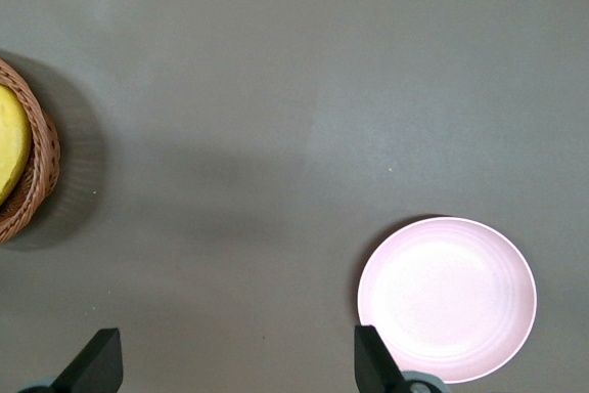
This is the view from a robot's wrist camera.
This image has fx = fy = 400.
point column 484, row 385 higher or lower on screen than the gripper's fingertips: lower
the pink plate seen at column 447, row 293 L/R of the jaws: right
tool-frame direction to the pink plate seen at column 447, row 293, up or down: down
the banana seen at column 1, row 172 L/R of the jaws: left
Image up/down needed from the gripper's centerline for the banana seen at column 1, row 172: up
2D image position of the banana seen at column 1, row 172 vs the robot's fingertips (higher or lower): higher
